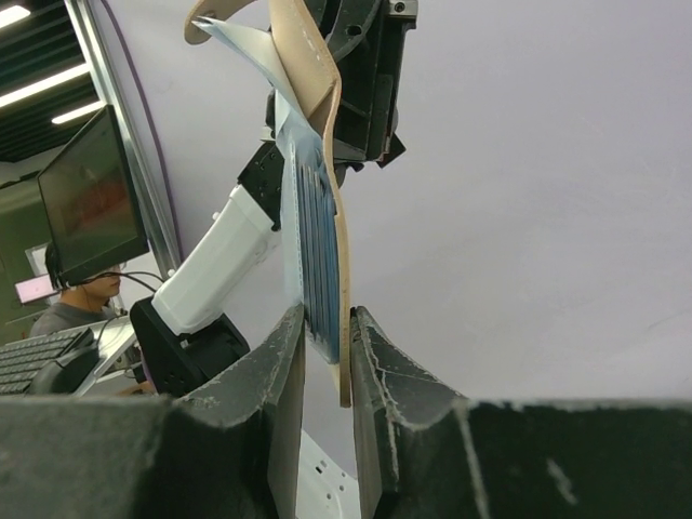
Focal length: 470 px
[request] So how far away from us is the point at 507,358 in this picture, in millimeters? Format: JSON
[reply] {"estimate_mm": 749}
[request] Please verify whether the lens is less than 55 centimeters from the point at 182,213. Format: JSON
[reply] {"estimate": false}
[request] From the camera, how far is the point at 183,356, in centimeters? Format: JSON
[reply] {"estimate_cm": 46.7}
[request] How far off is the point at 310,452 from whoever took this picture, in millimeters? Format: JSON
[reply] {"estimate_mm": 481}
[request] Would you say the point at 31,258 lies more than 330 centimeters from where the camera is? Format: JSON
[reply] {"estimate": true}
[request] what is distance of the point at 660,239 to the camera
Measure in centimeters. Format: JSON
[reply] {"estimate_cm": 69.9}
